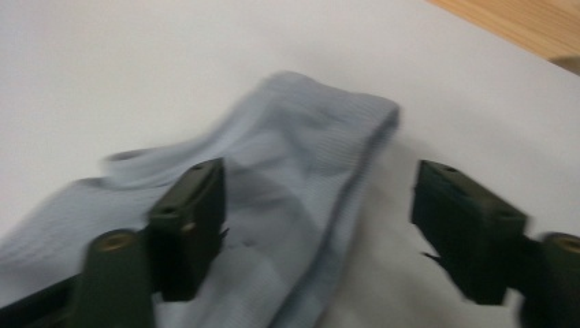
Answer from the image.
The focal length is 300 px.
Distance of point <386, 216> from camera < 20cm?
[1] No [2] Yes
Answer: [2] Yes
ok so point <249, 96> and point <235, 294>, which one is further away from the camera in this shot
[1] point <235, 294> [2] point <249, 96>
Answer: [2] point <249, 96>
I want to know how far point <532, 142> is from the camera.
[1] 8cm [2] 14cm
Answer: [2] 14cm
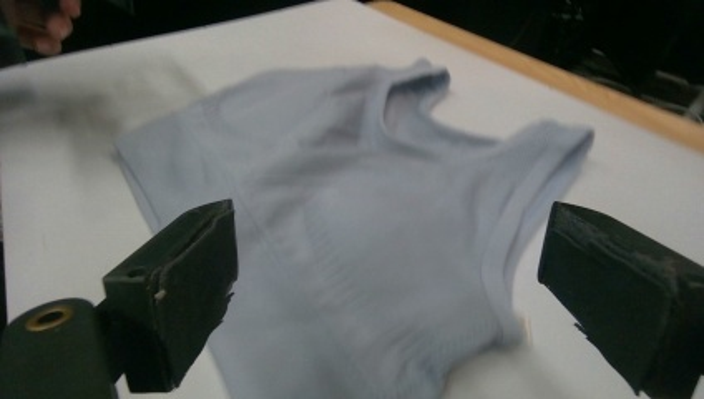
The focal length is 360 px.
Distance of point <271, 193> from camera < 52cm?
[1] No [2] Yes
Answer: [2] Yes
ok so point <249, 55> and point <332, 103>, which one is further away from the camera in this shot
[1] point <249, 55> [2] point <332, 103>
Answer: [1] point <249, 55>
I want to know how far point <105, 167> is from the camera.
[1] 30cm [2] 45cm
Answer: [1] 30cm
